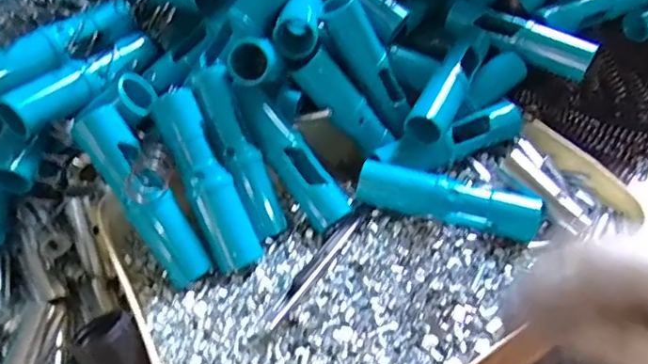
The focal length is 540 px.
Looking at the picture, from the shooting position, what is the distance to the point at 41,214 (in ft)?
1.192

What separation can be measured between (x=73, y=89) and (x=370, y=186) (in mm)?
211

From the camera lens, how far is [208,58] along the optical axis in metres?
0.405

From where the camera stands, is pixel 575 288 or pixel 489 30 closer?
pixel 575 288

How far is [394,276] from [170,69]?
0.222m

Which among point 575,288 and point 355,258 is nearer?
point 575,288

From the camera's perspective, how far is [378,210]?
381mm

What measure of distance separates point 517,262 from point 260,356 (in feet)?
0.573

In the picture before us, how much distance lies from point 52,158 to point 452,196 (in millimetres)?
265

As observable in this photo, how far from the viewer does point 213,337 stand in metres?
0.314

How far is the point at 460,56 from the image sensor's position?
42.0 centimetres

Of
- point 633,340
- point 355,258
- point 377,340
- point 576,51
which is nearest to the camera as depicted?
point 633,340

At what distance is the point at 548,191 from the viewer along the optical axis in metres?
0.373

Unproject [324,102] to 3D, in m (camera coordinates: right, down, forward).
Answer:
(0.001, -0.058, 0.393)

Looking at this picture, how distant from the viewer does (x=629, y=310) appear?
8.67 inches

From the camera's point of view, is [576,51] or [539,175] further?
[576,51]

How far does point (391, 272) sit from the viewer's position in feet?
1.139

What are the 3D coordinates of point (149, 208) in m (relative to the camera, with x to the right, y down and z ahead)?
(-0.109, 0.016, 0.337)

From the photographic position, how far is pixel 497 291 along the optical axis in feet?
1.096

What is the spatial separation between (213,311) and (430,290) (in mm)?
132

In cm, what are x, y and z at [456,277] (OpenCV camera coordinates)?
(8.2, 6.0, 33.9)

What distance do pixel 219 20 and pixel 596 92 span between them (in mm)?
315

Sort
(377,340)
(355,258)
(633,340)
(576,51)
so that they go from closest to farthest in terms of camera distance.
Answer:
(633,340) → (377,340) → (355,258) → (576,51)
